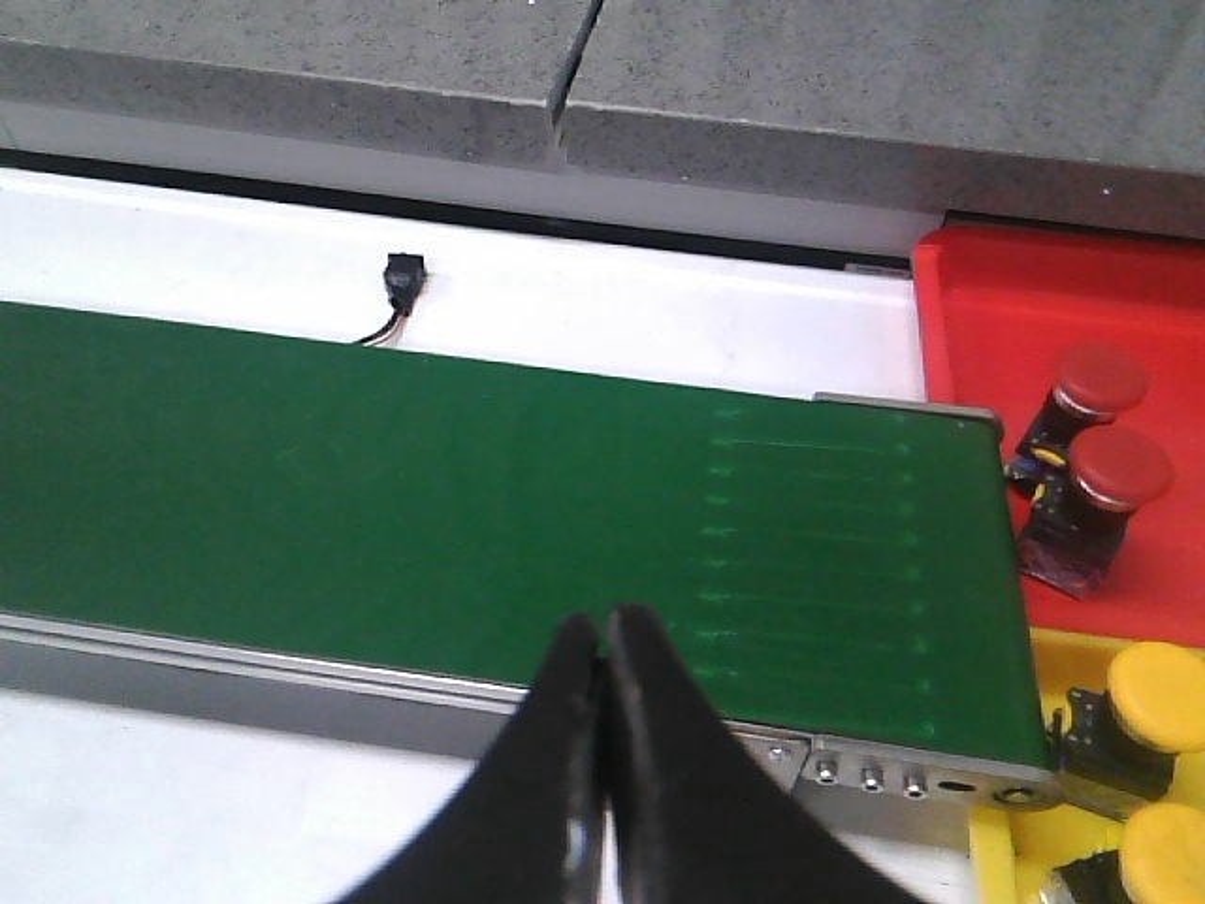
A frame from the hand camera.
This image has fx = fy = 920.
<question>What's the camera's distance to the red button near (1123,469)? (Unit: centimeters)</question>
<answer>Estimated at 36.2 centimeters.</answer>
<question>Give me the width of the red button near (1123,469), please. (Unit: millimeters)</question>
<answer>That'd be about 34 millimeters.</answer>
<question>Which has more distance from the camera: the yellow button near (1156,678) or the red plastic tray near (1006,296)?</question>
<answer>The more distant is the red plastic tray.</answer>
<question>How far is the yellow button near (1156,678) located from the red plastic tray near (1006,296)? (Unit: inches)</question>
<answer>The distance is about 11.0 inches.</answer>
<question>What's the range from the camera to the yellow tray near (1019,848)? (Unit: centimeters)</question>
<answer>The camera is 34.7 centimeters from the yellow tray near (1019,848).</answer>
